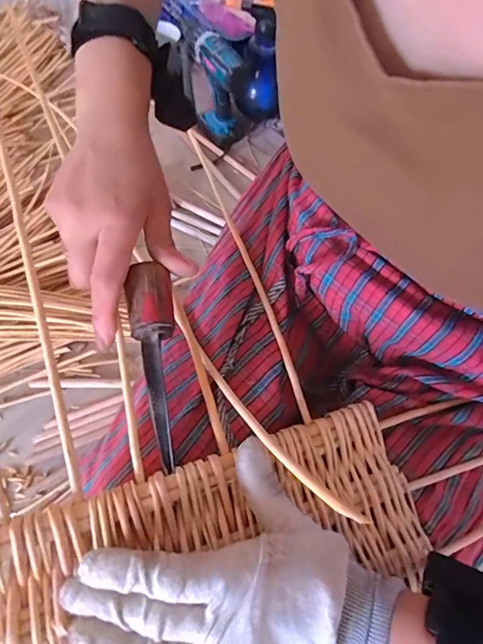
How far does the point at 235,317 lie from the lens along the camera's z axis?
0.360 meters

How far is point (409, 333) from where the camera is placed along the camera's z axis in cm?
33.8

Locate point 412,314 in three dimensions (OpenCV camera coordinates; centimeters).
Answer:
(13.2, -0.6, 32.9)

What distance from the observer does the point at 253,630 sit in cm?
22.6

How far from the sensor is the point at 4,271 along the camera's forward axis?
2.644 ft

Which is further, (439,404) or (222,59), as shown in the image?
(222,59)

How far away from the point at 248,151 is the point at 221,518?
93.2 cm

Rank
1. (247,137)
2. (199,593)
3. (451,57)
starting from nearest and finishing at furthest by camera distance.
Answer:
1. (451,57)
2. (199,593)
3. (247,137)

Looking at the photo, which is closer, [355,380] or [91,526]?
[91,526]

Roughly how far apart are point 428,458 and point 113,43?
399mm

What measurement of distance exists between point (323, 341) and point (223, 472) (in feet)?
0.526

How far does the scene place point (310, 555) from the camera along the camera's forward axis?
251 mm

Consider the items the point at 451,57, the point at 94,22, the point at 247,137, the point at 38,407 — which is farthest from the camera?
the point at 247,137

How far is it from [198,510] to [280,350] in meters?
0.137

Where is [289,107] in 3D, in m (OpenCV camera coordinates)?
(0.031, -0.138, 0.274)

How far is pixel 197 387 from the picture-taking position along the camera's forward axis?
1.063 feet

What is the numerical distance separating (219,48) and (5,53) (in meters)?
0.601

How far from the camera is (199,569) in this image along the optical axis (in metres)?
0.238

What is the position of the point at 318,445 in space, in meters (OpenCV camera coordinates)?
(0.057, 0.092, 0.316)

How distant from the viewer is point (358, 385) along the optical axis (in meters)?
0.354

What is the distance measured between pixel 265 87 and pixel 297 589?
3.265ft

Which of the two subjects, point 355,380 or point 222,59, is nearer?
point 355,380

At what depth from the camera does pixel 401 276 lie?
13.43 inches
